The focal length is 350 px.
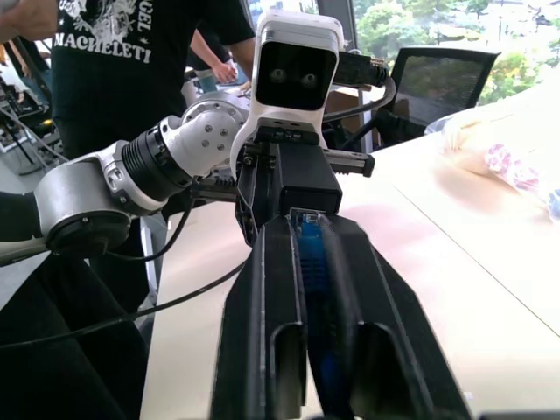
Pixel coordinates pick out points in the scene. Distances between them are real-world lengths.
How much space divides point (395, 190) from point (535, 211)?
0.19 m

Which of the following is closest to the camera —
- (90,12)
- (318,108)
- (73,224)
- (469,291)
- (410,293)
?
(410,293)

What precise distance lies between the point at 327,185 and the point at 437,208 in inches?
16.98

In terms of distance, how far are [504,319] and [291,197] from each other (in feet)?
1.03

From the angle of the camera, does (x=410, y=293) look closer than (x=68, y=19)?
Yes

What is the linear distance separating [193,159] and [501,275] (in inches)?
13.15

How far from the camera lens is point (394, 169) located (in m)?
0.62

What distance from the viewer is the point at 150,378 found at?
0.36 meters

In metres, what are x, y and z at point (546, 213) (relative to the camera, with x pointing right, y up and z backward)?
(0.330, -0.005, -0.417)

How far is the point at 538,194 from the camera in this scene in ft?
1.39

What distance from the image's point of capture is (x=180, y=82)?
0.91 metres

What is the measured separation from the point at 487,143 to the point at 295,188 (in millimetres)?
517

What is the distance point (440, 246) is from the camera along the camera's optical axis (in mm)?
424

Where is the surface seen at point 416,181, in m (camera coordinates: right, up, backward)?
(0.230, 0.046, -0.563)

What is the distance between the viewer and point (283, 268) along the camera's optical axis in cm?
6.7

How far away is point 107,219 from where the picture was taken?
10.43 inches

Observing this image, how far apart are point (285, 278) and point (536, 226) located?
0.46 metres

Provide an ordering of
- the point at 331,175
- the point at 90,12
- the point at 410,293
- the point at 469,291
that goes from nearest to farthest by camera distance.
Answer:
the point at 410,293, the point at 331,175, the point at 469,291, the point at 90,12

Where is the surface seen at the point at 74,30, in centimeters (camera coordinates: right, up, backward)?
(-48.1, 42.9, -81.3)

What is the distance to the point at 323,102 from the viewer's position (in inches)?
6.97

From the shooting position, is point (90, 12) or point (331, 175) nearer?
point (331, 175)

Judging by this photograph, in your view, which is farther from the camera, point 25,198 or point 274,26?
point 25,198

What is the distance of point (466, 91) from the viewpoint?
3.310 feet
